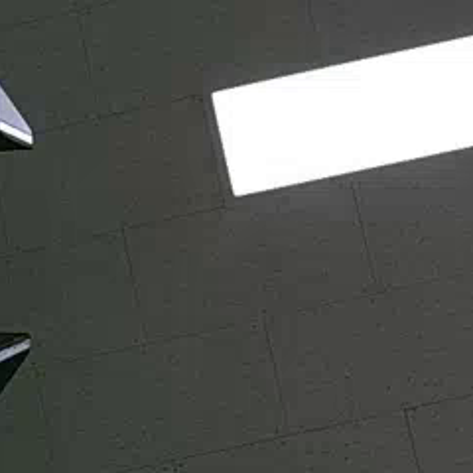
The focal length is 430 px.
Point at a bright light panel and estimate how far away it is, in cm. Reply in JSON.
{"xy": [424, 99], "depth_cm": 108.5}
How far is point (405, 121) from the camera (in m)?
1.08
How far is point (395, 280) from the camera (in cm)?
106.4
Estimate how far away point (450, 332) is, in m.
1.06
